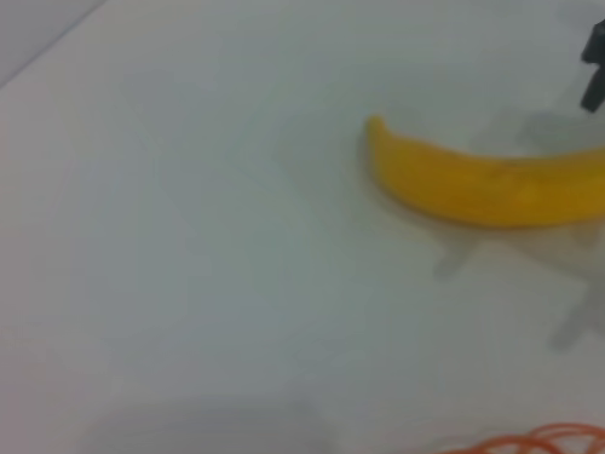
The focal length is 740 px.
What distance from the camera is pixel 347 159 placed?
0.501 meters

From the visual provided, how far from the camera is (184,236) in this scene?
444 mm

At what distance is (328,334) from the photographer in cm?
40.0

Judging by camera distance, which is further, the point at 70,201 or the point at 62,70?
the point at 62,70

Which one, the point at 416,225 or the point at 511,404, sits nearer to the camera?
the point at 511,404

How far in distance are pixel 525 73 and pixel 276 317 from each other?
305mm

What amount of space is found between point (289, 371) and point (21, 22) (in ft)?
1.103

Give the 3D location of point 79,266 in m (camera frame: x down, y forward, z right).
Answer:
(0.023, 0.425, -0.130)

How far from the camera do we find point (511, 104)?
551mm

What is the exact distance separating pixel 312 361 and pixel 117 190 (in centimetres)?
17.6

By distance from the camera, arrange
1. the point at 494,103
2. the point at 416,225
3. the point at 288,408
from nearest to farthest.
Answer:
the point at 288,408 < the point at 416,225 < the point at 494,103

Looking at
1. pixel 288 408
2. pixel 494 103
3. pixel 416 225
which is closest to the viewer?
pixel 288 408

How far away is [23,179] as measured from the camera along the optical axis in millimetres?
471

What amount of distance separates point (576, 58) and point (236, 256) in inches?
13.23

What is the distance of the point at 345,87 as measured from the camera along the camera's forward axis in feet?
1.825

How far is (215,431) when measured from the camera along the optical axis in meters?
0.358

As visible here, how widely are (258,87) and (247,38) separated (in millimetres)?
68

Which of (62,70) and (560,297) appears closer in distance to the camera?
(560,297)

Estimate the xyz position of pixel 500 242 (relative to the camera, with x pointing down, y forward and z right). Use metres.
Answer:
(0.009, 0.453, 0.119)

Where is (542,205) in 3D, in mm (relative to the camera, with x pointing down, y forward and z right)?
(-13, 438, 140)

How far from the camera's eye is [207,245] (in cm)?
44.1

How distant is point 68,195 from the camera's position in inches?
18.27

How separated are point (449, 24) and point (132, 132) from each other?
0.287 metres
